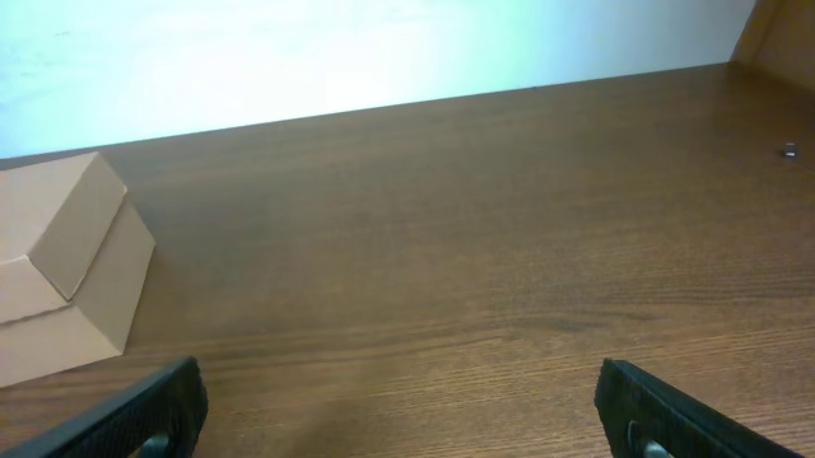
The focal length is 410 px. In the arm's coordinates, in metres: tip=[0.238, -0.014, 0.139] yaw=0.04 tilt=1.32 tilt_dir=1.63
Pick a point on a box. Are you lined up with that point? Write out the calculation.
Box: pixel (60, 195)
Spot straight below the gripper: below the image
Error right in the image ≈ -0.247 m
Error up in the image ≈ 0.183 m
Image right, in the arm's axes = (cos(yaw), sin(yaw)) = (cos(0.04), sin(0.04)) = (0.999, 0.040)
Image up, in the arm's axes = (-sin(yaw), cos(yaw)) = (-0.040, 0.999)
Move = error right · image right + error up · image up = -0.247 · (0.999, 0.040) + 0.183 · (-0.040, 0.999) = (-0.254, 0.173) m
Goal = tip + move = (0.238, -0.014) + (-0.254, 0.173) = (-0.016, 0.159) m
Distance to move = √((-0.254)² + 0.173²) = 0.307 m
Lined up (within 0.02 m)? 0.307 ≥ 0.02, so no
